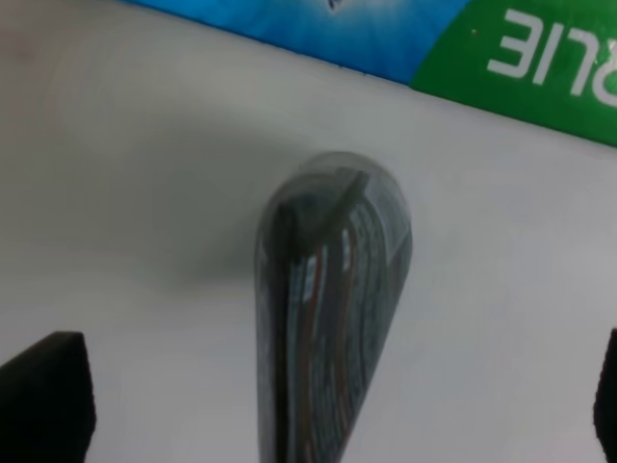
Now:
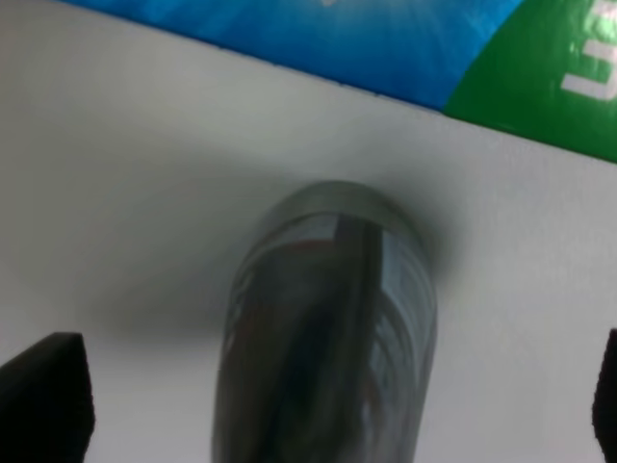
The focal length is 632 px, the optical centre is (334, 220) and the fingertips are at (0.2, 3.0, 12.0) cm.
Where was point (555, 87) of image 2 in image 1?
[483, 69]
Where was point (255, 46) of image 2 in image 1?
[284, 42]
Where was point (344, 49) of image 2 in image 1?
[343, 43]
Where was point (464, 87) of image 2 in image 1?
[423, 68]
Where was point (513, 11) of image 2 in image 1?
[455, 17]
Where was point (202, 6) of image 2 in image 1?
[250, 16]
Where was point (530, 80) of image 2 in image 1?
[467, 64]
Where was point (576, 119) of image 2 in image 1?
[498, 91]
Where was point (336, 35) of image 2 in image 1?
[338, 35]
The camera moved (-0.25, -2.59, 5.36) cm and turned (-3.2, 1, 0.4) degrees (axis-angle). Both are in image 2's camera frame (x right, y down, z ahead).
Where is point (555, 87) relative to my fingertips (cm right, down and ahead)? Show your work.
Match in image 1: (483, 69)
Lens distortion: small
Corrected for the turn = (483, 69) rotated by (3.2, -1, -0.4) degrees = (472, 31)
Parallax in x = 472 - 555 = -83 px
Pixels from centre = 472 - 334 = 138 px
Depth = (focal length * move right - pixels from centre * move ahead) / parallax = (632 * (-0.25) - 138 * 5.36) / (-83) = (-158 - 739.68) / (-83) = -897.68 / (-83) = 10.8 cm
Right of the camera = (x - centre x) * depth / focal length = (555 - 334) * 10.8 / 632 = 3.8 cm
Down from the camera = (y - centre y) * depth / focal length = (87 - 220) * 10.8 / 632 = -2.3 cm
Offset = (right, down, depth) - fingertips = (3.8, -2.3, 10.8) - (0.2, 3.0, 12.0) = (3.6, -5.3, -1.2) cm
Between the fingers? no
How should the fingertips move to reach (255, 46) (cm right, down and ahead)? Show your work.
Match in image 1: (284, 42)
Lens distortion: small
Corrected for the turn = (284, 42) rotated by (3.2, -1, -0.4) degrees = (271, 3)
Parallax in y = 3 - 46 = -43 px
Pixels from centre = 3 - 220 = -217 px
Depth = (focal length * move down - pixels from centre * move ahead) / parallax = (632 * (-2.59) - (-217) * 5.36) / (-43) = (-1636.88 - (-1163.12)) / (-43) = -473.76 / (-43) = 11.0 cm
Right of the camera = (x - centre x) * depth / focal length = (255 - 334) * 11.0 / 632 = -1.4 cm
Down from the camera = (y - centre y) * depth / focal length = (46 - 220) * 11.0 / 632 = -3.0 cm
Offset = (right, down, depth) - fingertips = (-1.4, -3.0, 11.0) - (0.2, 3.0, 12.0) = (-1.6, -6.0, -1.0) cm
Between the fingers? no
